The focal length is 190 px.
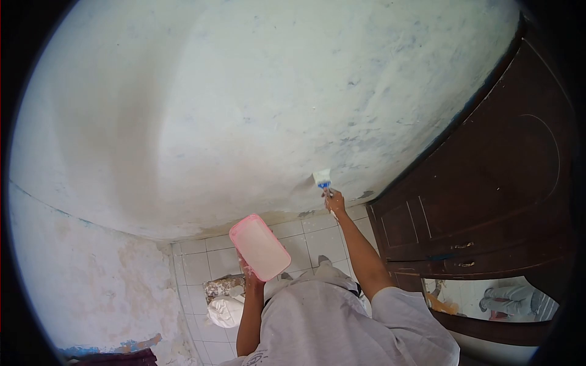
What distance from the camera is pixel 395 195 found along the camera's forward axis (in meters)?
1.13

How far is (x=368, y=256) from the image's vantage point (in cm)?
45.7

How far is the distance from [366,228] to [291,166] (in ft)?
3.90

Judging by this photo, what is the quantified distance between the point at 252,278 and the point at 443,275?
0.94m

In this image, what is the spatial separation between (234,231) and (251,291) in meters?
0.19

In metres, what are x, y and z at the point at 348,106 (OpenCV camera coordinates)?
(0.123, -0.201, 0.407)

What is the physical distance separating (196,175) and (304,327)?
1.663 feet

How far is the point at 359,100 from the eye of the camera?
39.3cm

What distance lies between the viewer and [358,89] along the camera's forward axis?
355 mm

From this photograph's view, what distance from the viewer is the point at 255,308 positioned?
45.5 cm

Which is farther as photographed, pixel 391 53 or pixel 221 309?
pixel 221 309

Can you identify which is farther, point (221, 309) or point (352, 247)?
point (221, 309)

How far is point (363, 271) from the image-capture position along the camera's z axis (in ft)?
1.40

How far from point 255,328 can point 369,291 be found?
322 millimetres

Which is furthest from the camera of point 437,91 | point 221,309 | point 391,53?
point 221,309

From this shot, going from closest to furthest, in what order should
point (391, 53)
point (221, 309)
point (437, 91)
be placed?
point (391, 53) < point (437, 91) < point (221, 309)

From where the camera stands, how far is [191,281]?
1.42 m

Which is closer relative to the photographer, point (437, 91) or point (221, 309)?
point (437, 91)

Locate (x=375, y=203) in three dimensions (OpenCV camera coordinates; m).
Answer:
(0.640, 0.113, 1.450)

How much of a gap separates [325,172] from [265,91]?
0.47m

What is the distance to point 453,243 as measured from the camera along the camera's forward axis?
62.6 centimetres

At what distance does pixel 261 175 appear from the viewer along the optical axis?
2.145ft

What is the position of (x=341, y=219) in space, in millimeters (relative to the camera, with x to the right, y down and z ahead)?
(143, 97, 594)
